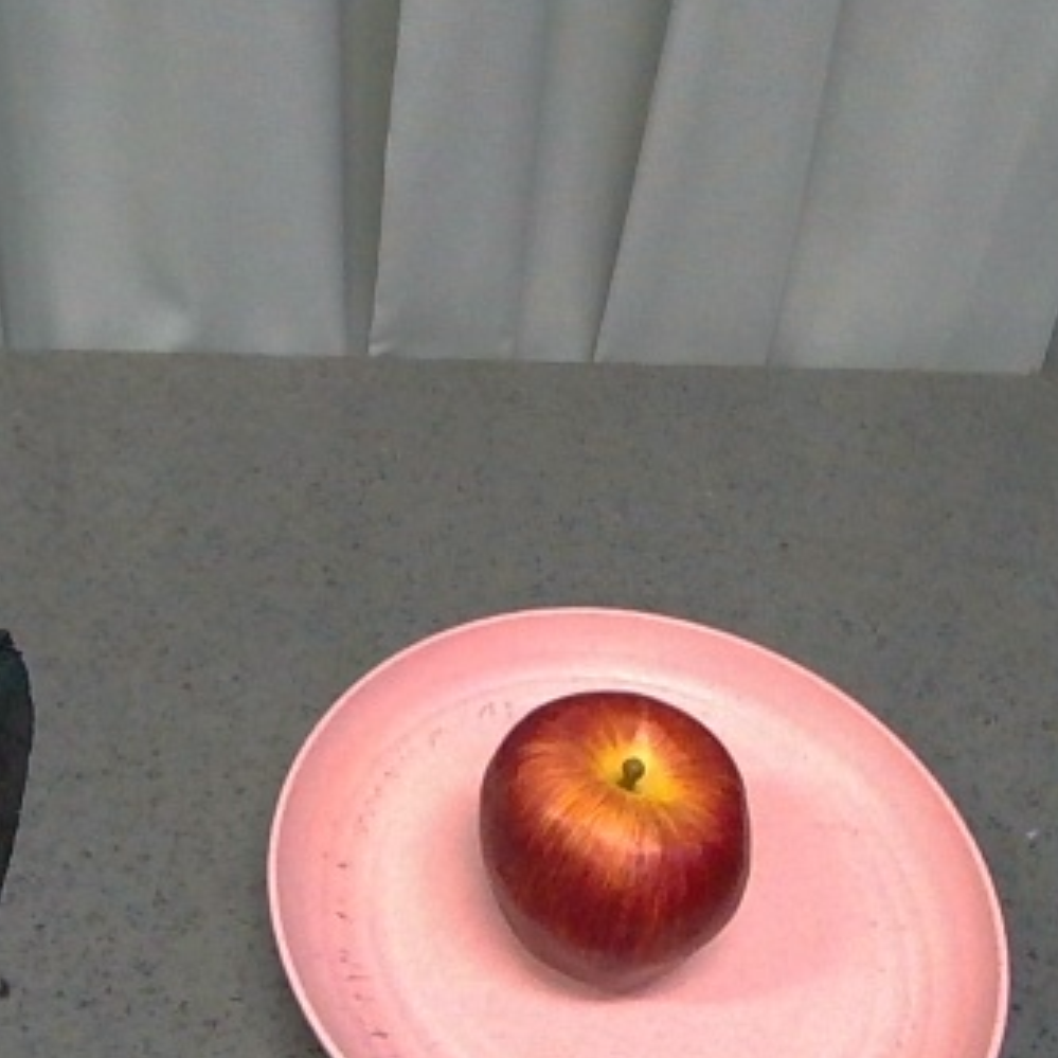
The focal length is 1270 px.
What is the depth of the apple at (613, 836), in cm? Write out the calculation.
Real span: about 8.5 cm
Edge pixels: (613, 691), (613, 989)
Span in the image = 989 - 691 = 298 px
Distance from the camera = focal length * real span / span in the image = 1270 * 8.5 / 298 = 36.2 cm
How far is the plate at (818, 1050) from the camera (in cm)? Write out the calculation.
Real span: about 22.4 cm
Edge pixels: (271, 900), (996, 900)
Span in the image = 996 - 271 = 725 px
Distance from the camera = focal length * real span / span in the image = 1270 * 22.4 / 725 = 39.2 cm
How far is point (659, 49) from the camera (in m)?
0.623
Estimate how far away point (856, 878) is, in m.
0.417
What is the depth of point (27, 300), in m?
0.684
